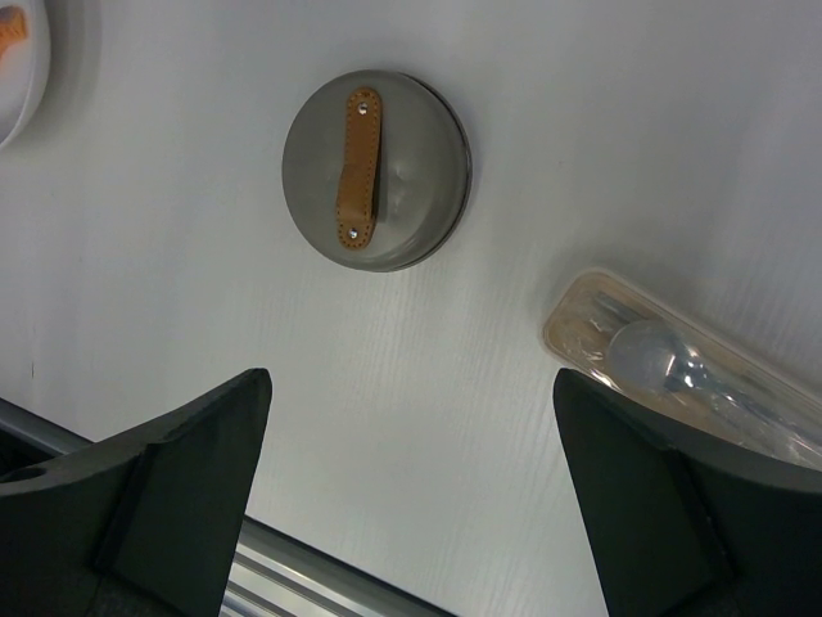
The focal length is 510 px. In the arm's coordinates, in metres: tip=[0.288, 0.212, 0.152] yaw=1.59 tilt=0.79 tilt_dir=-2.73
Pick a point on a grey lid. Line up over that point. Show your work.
Grey lid: at (424, 180)
Where the gripper would land: (504, 311)
Gap right in the picture ~ -0.037 m
Gap up in the picture ~ 0.069 m
Picture right, in the arm's axes = (cos(yaw), sin(yaw)) = (cos(1.59), sin(1.59)) = (-0.019, 1.000)
Picture up, in the arm's axes = (-sin(yaw), cos(yaw)) = (-1.000, -0.019)
Move = gap right * picture right + gap up * picture up = -0.037 * (-0.019, 1.000) + 0.069 * (-1.000, -0.019) = (-0.068, -0.038) m
Target = tip + move = (0.288, 0.212) + (-0.068, -0.038) = (0.220, 0.174) m
Length of the move = sqrt((-0.068)**2 + (-0.038)**2) = 0.078 m
Lined up before moving (within 0.02 m)? 0.078 >= 0.02, so no
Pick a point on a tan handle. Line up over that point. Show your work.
Tan handle: at (364, 108)
Where the gripper would land: (504, 311)
Gap right in the picture ~ -0.069 m
Gap up in the picture ~ 0.106 m
Picture right, in the arm's axes = (cos(yaw), sin(yaw)) = (cos(1.59), sin(1.59)) = (-0.019, 1.000)
Picture up, in the arm's axes = (-sin(yaw), cos(yaw)) = (-1.000, -0.019)
Move = gap right * picture right + gap up * picture up = -0.069 * (-0.019, 1.000) + 0.106 * (-1.000, -0.019) = (-0.105, -0.071) m
Target = tip + move = (0.288, 0.212) + (-0.105, -0.071) = (0.183, 0.141) m
Length of the move = sqrt((-0.105)**2 + (-0.071)**2) = 0.127 m
Lined up before moving (within 0.02 m)? 0.127 >= 0.02, so no
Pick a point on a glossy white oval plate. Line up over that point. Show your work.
Glossy white oval plate: at (23, 63)
Where the gripper would land: (504, 311)
Gap right in the picture ~ -0.345 m
Gap up in the picture ~ 0.165 m
Picture right, in the arm's axes = (cos(yaw), sin(yaw)) = (cos(1.59), sin(1.59)) = (-0.019, 1.000)
Picture up, in the arm's axes = (-sin(yaw), cos(yaw)) = (-1.000, -0.019)
Move = gap right * picture right + gap up * picture up = -0.345 * (-0.019, 1.000) + 0.165 * (-1.000, -0.019) = (-0.158, -0.348) m
Target = tip + move = (0.288, 0.212) + (-0.158, -0.348) = (0.130, -0.136) m
Length of the move = sqrt((-0.158)**2 + (-0.348)**2) = 0.382 m
Lined up before moving (within 0.02 m)? 0.382 >= 0.02, so no
